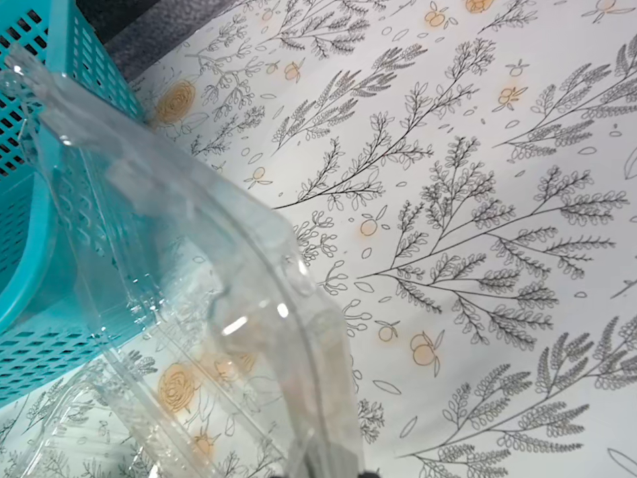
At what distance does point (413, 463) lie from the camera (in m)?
0.190

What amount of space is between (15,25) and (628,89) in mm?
392

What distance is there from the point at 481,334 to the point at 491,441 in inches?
1.60

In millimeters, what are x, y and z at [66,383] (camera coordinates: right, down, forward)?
(-167, 89, 297)

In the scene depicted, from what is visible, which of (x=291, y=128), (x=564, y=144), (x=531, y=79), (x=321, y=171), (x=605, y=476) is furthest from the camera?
(x=291, y=128)

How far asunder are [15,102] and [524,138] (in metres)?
0.382

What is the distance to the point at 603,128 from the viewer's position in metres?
0.208

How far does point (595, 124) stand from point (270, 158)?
7.05 inches

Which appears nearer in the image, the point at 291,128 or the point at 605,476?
the point at 605,476

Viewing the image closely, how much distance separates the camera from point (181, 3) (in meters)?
0.415

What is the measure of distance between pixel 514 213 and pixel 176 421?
0.203 meters

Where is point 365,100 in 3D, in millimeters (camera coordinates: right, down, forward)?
(29, -78, 277)

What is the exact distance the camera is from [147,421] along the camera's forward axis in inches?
10.11

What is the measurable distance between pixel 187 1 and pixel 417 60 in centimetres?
25.2

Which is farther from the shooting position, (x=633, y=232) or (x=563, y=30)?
(x=563, y=30)

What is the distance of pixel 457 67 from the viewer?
25.6 cm

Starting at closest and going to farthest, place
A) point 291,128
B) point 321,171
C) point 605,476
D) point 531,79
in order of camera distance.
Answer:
point 605,476 < point 531,79 < point 321,171 < point 291,128

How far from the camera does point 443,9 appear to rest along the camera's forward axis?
0.277 m

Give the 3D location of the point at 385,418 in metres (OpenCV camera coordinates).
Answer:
(0.030, 0.075, 0.202)

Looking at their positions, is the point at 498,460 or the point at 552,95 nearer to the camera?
the point at 498,460

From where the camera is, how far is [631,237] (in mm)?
187

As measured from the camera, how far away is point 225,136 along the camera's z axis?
32.1 centimetres

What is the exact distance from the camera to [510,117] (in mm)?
231
